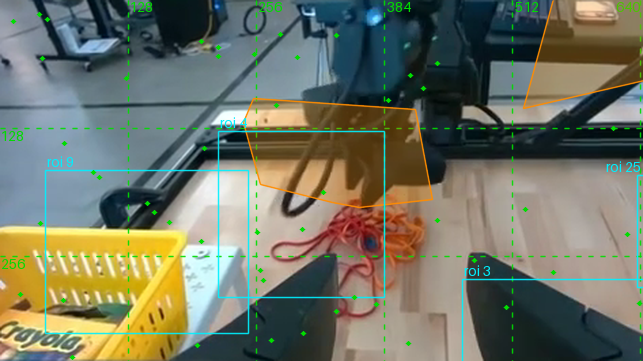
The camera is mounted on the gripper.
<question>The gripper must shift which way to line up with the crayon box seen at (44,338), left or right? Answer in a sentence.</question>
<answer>With respect to the fingers, the crayon box seen at (44,338) is located on the left.</answer>
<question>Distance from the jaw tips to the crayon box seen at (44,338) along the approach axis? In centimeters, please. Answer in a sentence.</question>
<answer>Moving straight along its axis, the tool tip reaches the level of the crayon box seen at (44,338) after 6.2 cm.</answer>
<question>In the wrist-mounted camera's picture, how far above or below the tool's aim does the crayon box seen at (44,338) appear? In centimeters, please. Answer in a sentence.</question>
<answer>In the gripper frame, the vertical correction needed to align with the crayon box seen at (44,338) is 7.1 cm down.</answer>
